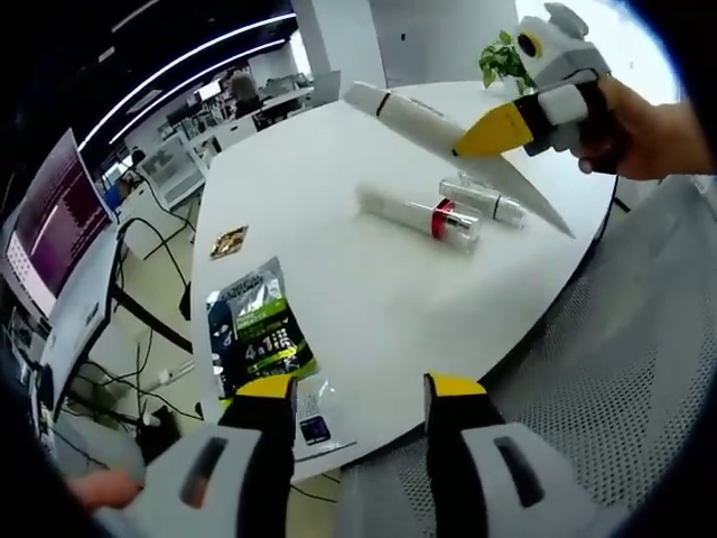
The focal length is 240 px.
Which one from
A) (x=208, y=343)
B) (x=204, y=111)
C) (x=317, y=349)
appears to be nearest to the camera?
(x=317, y=349)

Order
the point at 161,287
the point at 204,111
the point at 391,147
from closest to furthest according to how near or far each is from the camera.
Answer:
the point at 391,147 → the point at 161,287 → the point at 204,111

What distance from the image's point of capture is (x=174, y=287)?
143.2 cm

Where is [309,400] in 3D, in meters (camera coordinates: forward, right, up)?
(0.177, -0.045, -0.112)

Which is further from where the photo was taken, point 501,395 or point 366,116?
point 366,116

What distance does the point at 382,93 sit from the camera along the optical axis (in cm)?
13.2

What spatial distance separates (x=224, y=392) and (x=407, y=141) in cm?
54.4

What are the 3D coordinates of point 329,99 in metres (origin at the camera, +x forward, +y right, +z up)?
(1.743, -0.298, 1.555)

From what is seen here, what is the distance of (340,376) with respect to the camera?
0.619ft

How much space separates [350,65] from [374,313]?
9.962 ft

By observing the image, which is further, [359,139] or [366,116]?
[366,116]

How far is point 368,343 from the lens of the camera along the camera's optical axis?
20.3cm

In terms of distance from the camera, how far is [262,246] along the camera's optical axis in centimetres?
31.8

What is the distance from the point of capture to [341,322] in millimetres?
221

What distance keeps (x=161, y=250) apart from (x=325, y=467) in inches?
107.15

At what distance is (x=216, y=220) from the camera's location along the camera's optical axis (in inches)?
16.15

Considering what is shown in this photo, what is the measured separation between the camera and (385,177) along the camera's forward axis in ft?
1.212

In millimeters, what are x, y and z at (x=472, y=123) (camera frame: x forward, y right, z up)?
(504, 298, 396)

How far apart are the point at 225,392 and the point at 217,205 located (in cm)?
42.7

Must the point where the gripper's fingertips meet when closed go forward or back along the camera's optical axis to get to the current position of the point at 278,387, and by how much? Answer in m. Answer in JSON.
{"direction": "back", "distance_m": 0.037}

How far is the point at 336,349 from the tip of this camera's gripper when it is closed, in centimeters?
8.6

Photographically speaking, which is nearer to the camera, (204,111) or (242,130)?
(242,130)

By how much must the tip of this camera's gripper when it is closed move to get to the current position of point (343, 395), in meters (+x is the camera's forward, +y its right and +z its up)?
(0.053, -0.013, -0.054)

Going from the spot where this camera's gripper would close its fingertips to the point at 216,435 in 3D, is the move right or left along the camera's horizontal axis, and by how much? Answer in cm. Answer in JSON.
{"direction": "left", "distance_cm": 4.4}

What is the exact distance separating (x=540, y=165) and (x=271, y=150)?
2.312 feet

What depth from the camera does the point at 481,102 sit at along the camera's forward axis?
0.675 meters

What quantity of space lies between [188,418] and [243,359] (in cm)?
120.3
